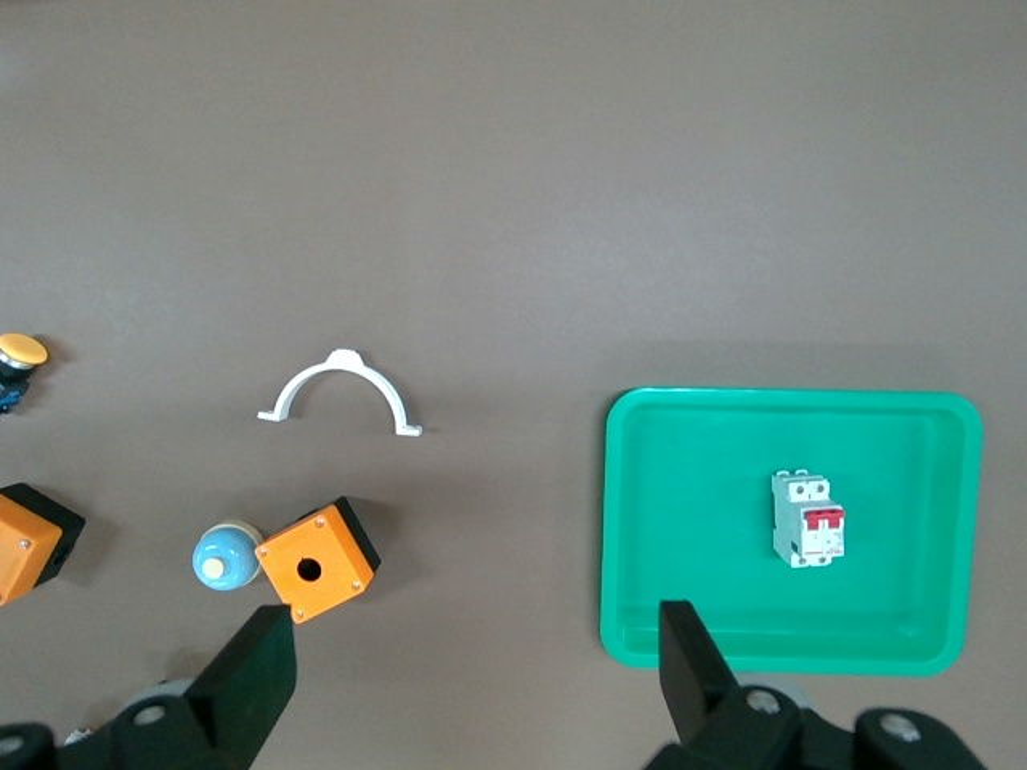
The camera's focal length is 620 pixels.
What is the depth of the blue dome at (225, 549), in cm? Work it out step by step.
Actual size ≈ 6.3 cm
Endpoints: (224, 591), (227, 522)
Size in the image = √((227 − 224)² + (591 − 522)²) = 69 px
Depth = focal length × actual size ÷ size in the image = 620 × 6.3 ÷ 69 = 56.6 cm
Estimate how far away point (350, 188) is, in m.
0.568
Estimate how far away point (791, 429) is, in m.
0.576
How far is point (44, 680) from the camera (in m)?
0.629
